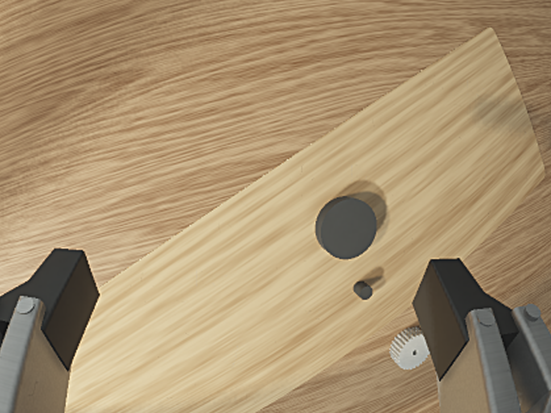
Is the point at (91,169) out past 54 cm from the camera?
No.

What's the z-distance of the gear @ (409,349) from the camera?
Roughly 37.9 cm.

How far is the point at (97,67) located from the gear @ (409,349)?
Roughly 42.5 cm.

Give an estimate of the distance between the cap @ (363,290) and the point at (91,169).
Roughly 27.6 cm.

How far from the point at (228,140) is the point at (422,215)?
Roughly 21.6 cm.

checking depth order, the point at (97,67) or the cap @ (363,290) nearer the camera?
The point at (97,67).

What's the distance from my viewpoint to the point at (422,215)?
Roughly 37.0 cm.

The point at (274,26): more than 40 cm from the lens or not?
No.

